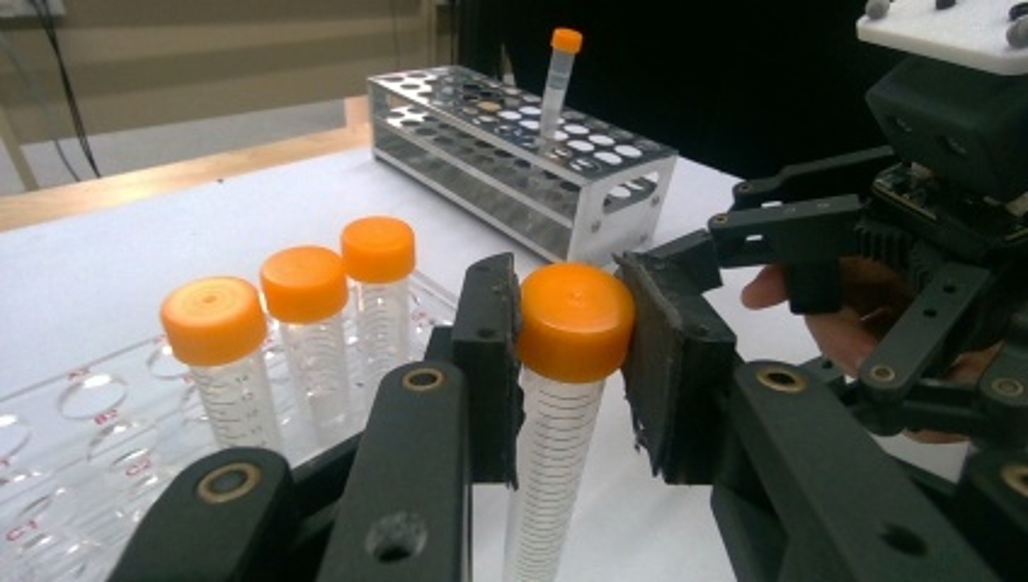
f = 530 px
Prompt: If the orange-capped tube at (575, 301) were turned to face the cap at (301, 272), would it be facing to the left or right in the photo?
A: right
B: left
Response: B

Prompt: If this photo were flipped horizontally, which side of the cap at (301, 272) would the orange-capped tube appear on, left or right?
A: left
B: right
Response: A

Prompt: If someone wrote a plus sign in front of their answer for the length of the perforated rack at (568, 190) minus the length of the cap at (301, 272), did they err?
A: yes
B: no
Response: B

